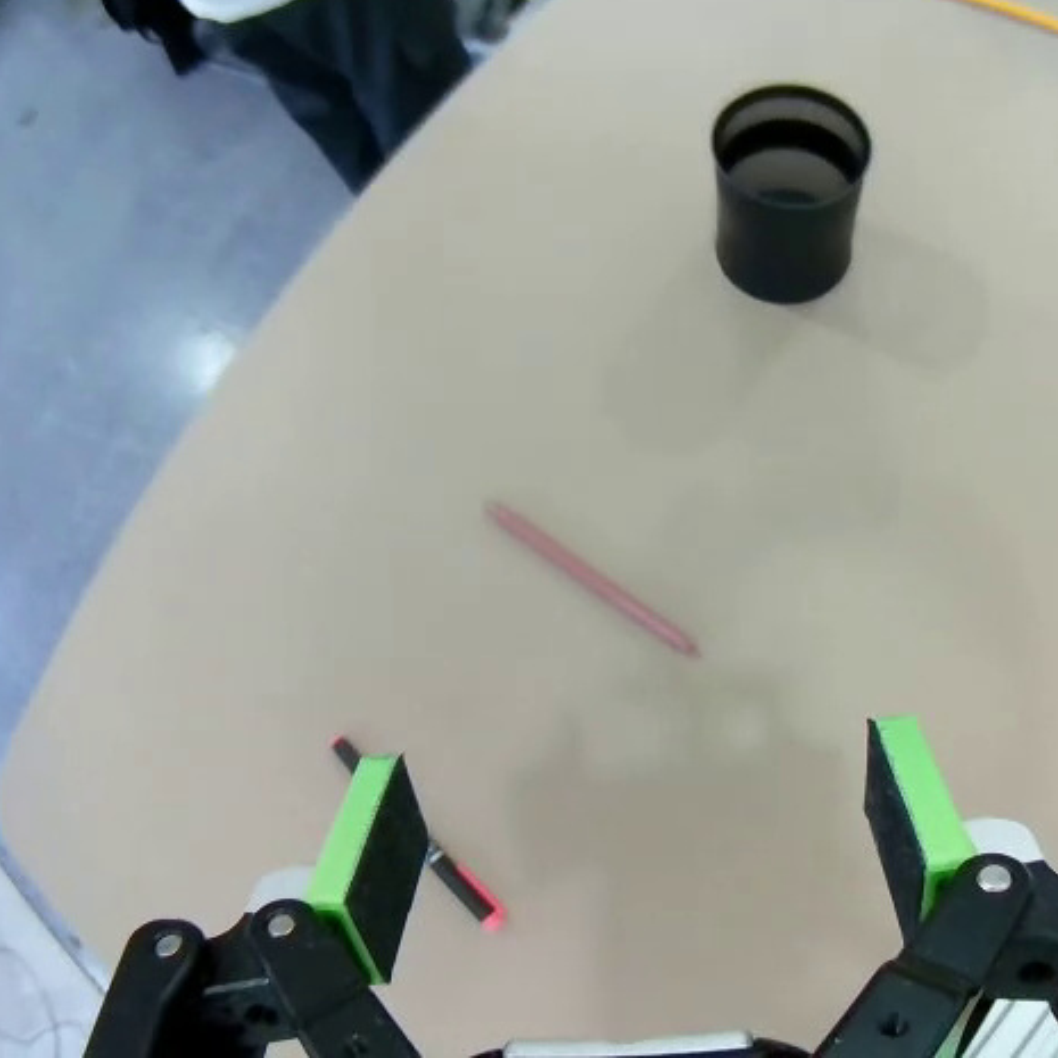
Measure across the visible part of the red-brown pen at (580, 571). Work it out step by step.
True size ≈ 14.5 cm
Edges: (486, 504), (698, 654)
Size in the image = √((698 - 486)² + (654 - 504)²) = 260 px
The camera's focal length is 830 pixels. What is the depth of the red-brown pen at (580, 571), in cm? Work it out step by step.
Distance from the camera = focal length · true size / size in the image = 830 · 14.5 / 260 = 46.3 cm
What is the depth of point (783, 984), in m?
0.39
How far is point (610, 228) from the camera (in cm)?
49.6
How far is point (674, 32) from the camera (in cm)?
52.9
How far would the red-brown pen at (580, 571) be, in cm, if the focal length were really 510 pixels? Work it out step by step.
Distance from the camera = focal length · true size / size in the image = 510 · 14.5 / 260 = 28.4 cm
